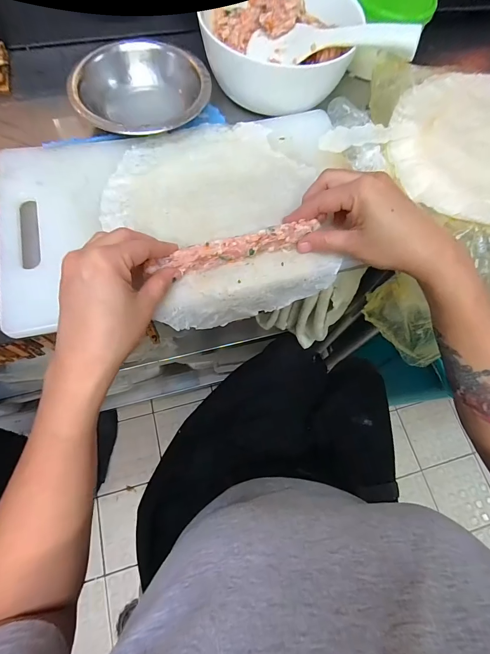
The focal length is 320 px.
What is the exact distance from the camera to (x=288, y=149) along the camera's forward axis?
36.8 centimetres

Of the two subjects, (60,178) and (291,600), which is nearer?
(291,600)

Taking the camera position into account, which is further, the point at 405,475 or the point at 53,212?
the point at 405,475

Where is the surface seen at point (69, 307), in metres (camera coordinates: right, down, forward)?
(-0.127, -0.014, 0.232)

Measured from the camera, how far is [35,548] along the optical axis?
231mm

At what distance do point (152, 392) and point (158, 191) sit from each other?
0.75m

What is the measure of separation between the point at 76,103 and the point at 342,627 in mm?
489

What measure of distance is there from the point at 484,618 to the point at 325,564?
82 millimetres

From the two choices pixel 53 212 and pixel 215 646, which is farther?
pixel 53 212

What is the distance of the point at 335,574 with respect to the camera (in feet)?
0.61

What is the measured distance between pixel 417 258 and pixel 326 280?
83 millimetres

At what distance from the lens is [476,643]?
0.16 metres

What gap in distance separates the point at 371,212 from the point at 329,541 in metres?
0.24

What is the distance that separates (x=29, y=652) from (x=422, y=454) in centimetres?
112.5

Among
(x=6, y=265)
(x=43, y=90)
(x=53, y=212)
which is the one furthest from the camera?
(x=43, y=90)

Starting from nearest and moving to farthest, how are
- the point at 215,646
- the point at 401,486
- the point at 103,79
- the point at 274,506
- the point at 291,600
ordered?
the point at 215,646
the point at 291,600
the point at 274,506
the point at 103,79
the point at 401,486

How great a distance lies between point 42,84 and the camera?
419 mm

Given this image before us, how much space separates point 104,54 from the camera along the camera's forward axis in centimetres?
35.6

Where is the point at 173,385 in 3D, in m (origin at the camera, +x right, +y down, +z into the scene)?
(-0.220, 0.180, 0.985)

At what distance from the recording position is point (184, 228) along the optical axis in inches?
12.77

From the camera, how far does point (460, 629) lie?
0.16 metres

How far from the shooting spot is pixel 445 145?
1.177 feet

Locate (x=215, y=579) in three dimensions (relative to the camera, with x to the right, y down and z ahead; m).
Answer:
(-0.016, 0.141, 0.179)
